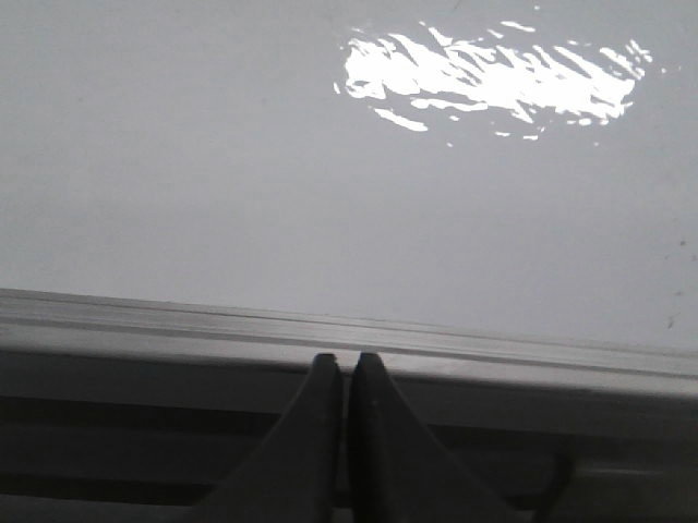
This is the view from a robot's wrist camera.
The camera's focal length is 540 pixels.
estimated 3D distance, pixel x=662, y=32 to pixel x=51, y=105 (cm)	23
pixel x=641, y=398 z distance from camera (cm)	20
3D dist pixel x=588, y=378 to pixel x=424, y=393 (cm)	6
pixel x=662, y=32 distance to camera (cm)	22
